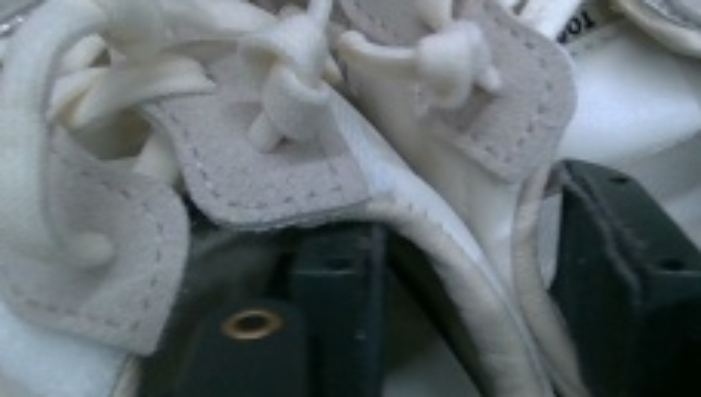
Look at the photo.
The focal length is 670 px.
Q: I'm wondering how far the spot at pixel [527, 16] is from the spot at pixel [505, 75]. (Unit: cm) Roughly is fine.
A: 1
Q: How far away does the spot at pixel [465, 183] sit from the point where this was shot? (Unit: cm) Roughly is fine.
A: 8
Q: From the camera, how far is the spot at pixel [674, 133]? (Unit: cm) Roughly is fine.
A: 9
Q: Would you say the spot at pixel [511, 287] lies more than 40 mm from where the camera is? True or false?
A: true
